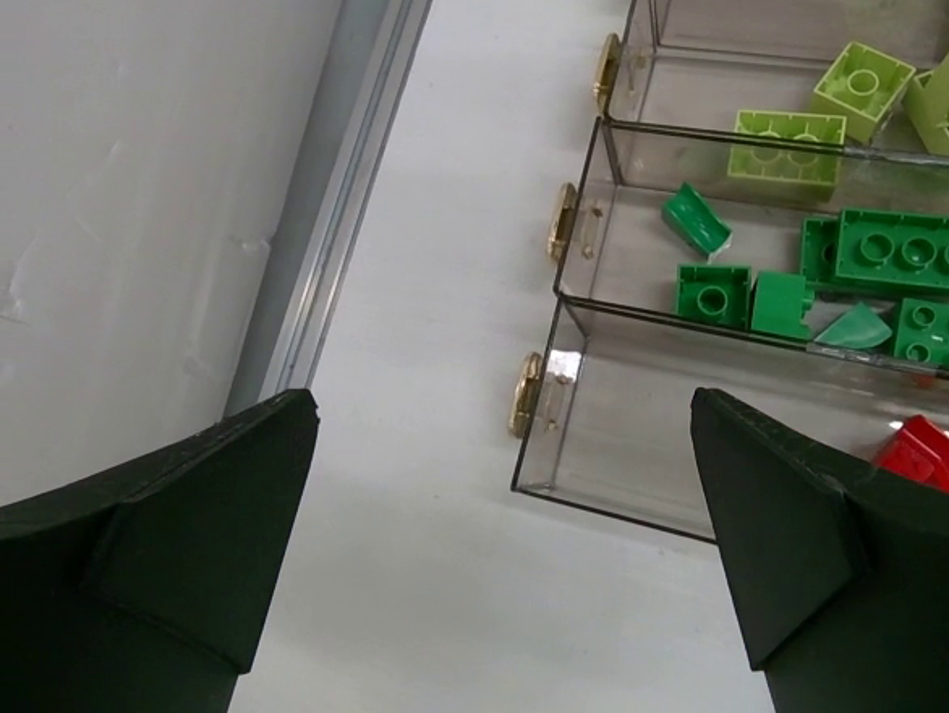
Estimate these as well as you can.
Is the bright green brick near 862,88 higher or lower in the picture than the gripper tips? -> Higher
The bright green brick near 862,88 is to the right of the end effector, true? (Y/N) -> Y
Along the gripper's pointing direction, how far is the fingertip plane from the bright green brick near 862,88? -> Around 190 millimetres
